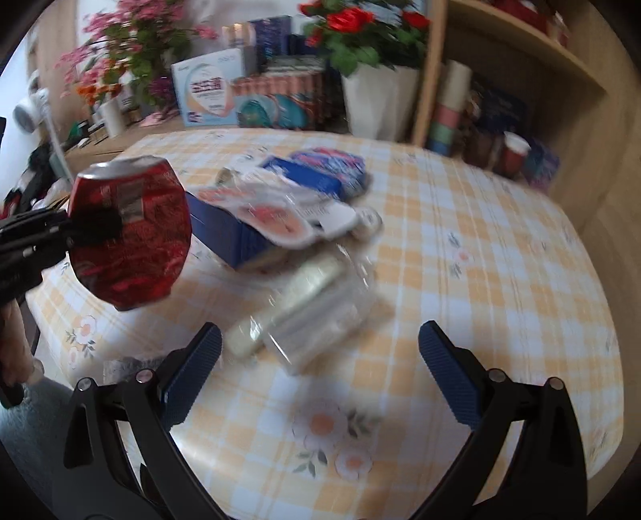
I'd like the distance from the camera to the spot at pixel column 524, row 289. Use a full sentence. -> Seen from the camera, the spot at pixel column 524, row 289 lies at a depth of 22.4 centimeters.
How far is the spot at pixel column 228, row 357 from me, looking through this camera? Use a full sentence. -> Looking through the camera, the spot at pixel column 228, row 357 is about 17.9 centimeters away.
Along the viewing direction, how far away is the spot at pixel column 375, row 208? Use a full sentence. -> The camera's distance to the spot at pixel column 375, row 208 comes out to 30.6 centimeters.
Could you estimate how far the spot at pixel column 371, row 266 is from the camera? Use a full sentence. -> The spot at pixel column 371, row 266 appears at a camera distance of 24.5 centimeters.
